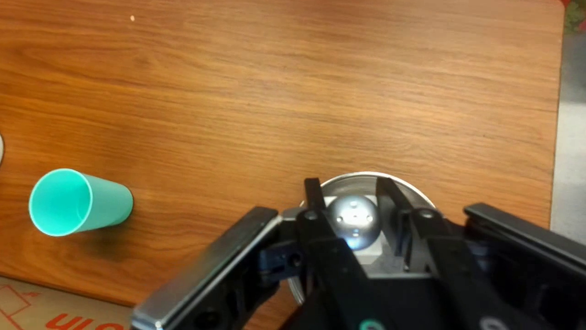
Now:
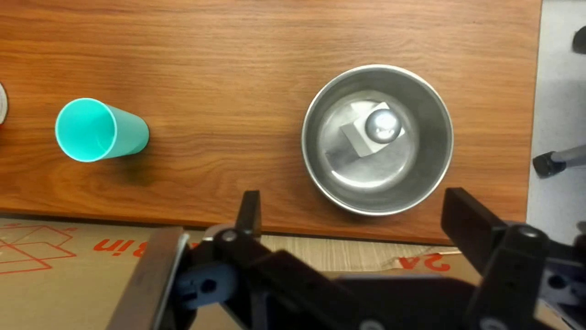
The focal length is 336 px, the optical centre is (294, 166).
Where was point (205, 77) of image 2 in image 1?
[201, 156]
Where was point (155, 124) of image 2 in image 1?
[142, 197]
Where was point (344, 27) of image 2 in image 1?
[348, 124]
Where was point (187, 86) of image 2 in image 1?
[182, 163]
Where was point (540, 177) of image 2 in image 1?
hidden
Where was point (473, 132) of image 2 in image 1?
hidden
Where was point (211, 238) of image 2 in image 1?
on the gripper
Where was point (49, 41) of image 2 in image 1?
[58, 102]
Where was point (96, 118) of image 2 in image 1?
[79, 186]
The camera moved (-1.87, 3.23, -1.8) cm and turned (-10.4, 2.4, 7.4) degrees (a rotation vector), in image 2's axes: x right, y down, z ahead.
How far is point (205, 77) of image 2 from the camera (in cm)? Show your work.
In image 1: (201, 156)
Lens distortion: small
Without the rotation = (201, 156) rotated by (10.4, -2.4, -7.4) degrees = (179, 107)
Shift in y = 107 - 77 = 30 px
Pixels from centre = 107 - 166 = -59 px
Depth = (focal length * move down - pixels from centre * move ahead) / shift = (336 * 3.23 - (-59) * (-1.8)) / 30 = (1085.28 - 106.2) / 30 = 979.08 / 30 = 32.6 cm
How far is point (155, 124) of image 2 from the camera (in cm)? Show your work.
In image 1: (142, 197)
Lens distortion: small
Without the rotation = (142, 197) rotated by (10.4, -2.4, -7.4) degrees = (127, 157)
Shift in y = 157 - 124 = 33 px
Pixels from centre = 157 - 166 = -9 px
Depth = (focal length * move down - pixels from centre * move ahead) / shift = (336 * 3.23 - (-9) * (-1.8)) / 33 = (1085.28 - 16.2) / 33 = 1069.08 / 33 = 32.4 cm
